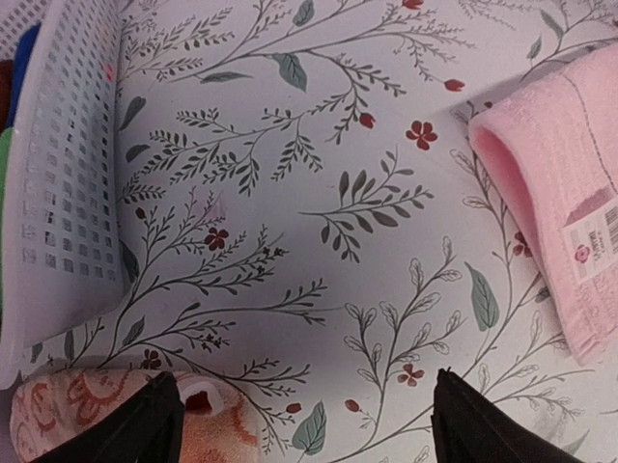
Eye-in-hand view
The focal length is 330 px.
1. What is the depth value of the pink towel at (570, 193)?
124 mm
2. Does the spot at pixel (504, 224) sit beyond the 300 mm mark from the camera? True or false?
false
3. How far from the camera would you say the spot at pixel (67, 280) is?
128 mm
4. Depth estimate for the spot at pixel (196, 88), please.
209 mm
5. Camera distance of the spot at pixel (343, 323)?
158 mm
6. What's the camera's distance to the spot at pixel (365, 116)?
174 mm
